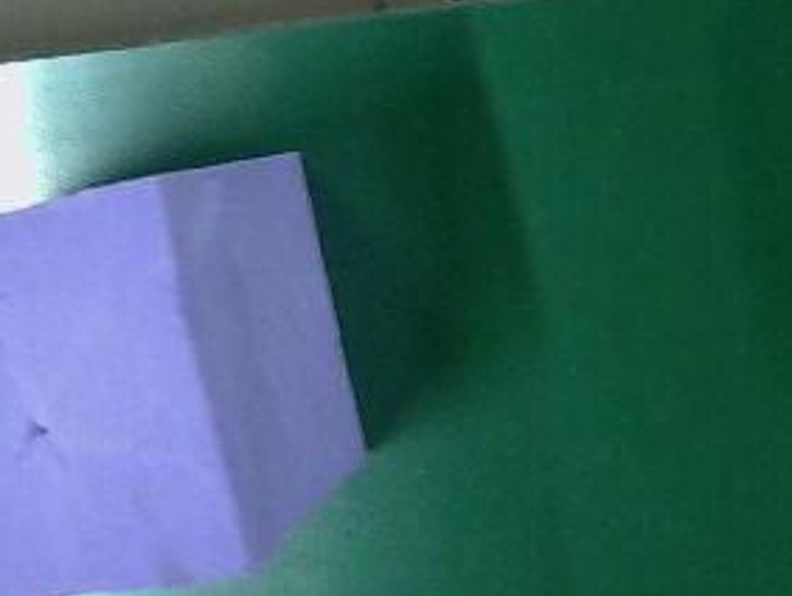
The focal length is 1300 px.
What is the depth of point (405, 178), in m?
0.24
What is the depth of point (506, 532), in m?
0.23
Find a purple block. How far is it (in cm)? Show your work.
Pixel: (99, 397)
Opposite edges: (53, 204), (139, 585)
Span in pixels = sqrt((139 - 53)^2 + (585 - 204)^2) = 391 px
Real span: about 5.7 cm
Depth = focal length * real span / span in pixels = 1300 * 5.7 / 391 = 19.0 cm
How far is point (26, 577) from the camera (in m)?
0.19
